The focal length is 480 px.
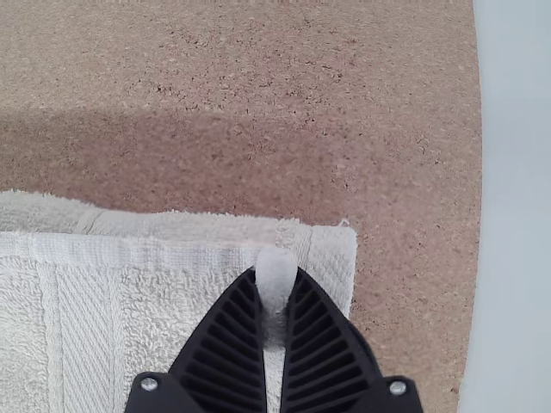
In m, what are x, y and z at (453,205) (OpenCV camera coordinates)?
(0.066, -0.005, 0.172)

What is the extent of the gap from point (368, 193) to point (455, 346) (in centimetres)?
6.8

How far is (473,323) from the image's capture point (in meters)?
0.167

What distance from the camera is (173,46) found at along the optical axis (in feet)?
0.578

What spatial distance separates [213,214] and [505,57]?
0.150 metres

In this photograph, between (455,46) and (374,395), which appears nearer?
(374,395)

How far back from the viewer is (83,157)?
0.550 ft

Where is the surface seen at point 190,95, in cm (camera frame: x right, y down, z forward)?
(-3.5, -4.7, 17.3)

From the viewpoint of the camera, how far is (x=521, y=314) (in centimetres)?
16.8

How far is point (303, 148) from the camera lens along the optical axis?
0.172 meters

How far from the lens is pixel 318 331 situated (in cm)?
11.7

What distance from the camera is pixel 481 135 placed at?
17.7cm

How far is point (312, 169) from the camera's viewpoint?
0.171 meters

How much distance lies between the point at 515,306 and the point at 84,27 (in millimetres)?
218

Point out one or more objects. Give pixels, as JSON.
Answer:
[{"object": "towel", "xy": [173, 285]}]

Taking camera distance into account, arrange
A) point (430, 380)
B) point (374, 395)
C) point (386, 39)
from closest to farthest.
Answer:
point (374, 395)
point (430, 380)
point (386, 39)
